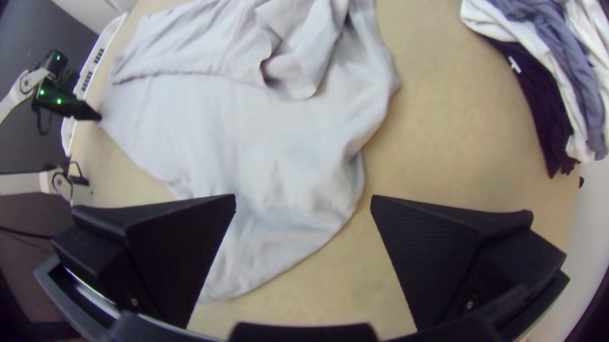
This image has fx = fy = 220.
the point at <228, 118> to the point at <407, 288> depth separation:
185mm
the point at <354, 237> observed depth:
192mm
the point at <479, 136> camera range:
181mm
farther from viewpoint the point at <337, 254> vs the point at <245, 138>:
the point at <245, 138>
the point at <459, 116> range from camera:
191mm
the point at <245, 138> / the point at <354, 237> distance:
158mm
